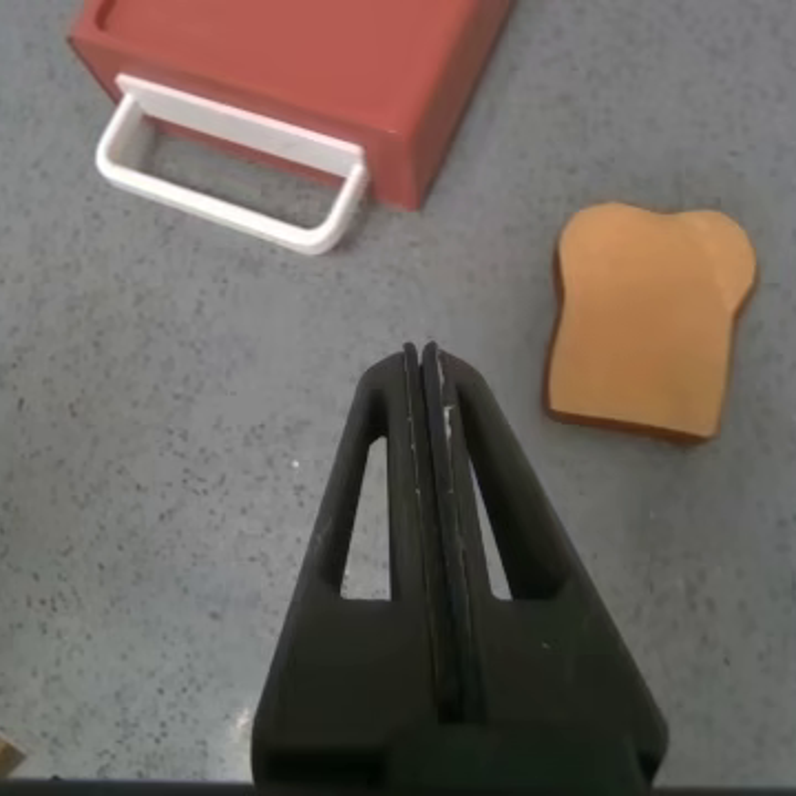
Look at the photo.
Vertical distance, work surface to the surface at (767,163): 0 cm
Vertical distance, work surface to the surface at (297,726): 30 cm
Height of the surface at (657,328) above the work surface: 2 cm
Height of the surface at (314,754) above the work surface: 30 cm
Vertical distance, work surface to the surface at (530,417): 0 cm
